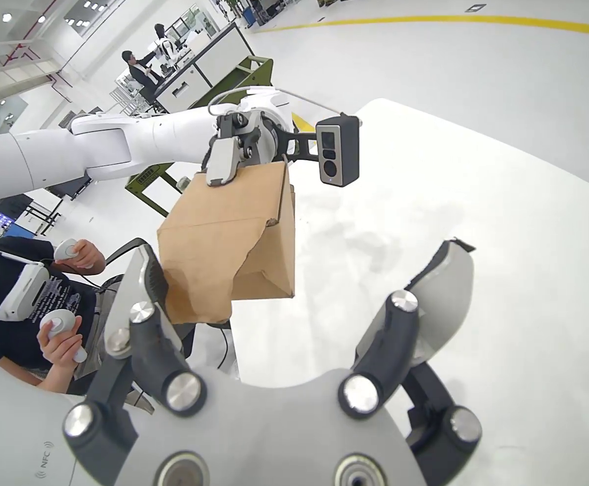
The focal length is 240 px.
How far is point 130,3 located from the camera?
3.805 meters

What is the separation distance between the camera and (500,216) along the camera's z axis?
1.099 feet

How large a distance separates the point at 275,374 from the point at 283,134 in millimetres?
375

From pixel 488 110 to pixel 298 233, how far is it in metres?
1.460

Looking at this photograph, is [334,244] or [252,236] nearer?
[252,236]

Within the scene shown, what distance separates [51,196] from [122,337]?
16.293 ft

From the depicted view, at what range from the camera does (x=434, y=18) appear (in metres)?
1.943

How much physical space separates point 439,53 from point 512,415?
7.634ft

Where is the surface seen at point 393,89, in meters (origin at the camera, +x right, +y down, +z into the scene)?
(0.741, -1.156, 1.719)

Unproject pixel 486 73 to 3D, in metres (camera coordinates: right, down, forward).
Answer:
(1.199, -1.046, 1.364)

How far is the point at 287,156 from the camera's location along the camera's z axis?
0.999ft

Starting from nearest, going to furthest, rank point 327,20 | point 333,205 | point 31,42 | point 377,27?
1. point 333,205
2. point 377,27
3. point 327,20
4. point 31,42

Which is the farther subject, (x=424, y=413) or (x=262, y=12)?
(x=262, y=12)

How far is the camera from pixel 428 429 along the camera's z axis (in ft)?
0.232

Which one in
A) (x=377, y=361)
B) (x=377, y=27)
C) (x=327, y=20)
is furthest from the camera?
(x=327, y=20)

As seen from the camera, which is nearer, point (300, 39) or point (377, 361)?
point (377, 361)

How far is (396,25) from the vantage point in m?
2.194

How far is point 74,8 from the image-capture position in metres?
3.557

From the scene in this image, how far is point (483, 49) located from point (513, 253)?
203.4 cm

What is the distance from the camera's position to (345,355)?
0.359 metres

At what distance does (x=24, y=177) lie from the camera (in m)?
0.298

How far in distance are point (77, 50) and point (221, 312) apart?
6790 millimetres

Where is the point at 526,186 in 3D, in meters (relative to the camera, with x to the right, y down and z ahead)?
(0.337, -0.081, 0.333)
